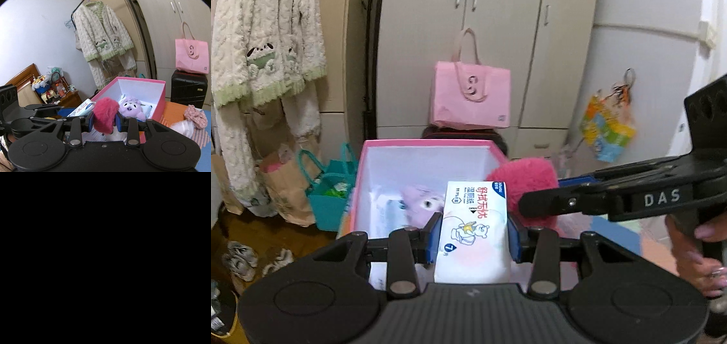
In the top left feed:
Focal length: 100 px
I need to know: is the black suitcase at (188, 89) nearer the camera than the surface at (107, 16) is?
Yes
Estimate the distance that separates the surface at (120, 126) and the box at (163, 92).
Approx. 229 mm
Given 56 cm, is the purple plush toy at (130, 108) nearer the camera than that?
Yes
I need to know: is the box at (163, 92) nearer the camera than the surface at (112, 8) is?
Yes
